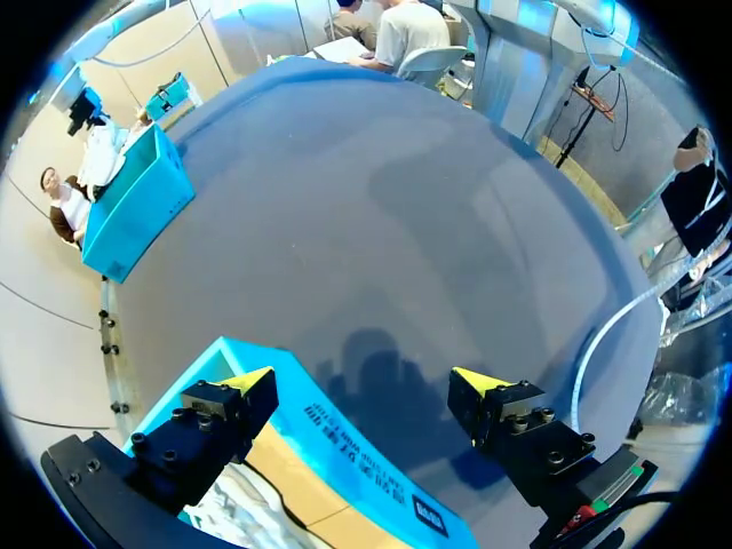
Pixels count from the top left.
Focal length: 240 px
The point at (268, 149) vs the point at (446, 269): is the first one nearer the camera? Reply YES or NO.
NO.

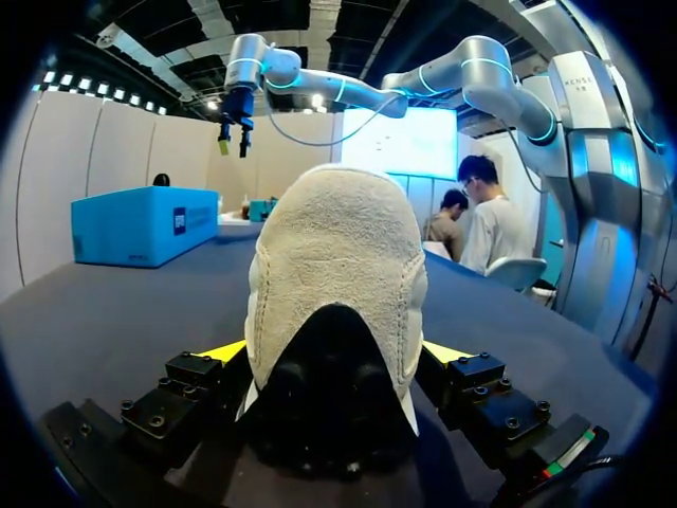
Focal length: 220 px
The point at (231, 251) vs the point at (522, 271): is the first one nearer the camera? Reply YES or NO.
YES.

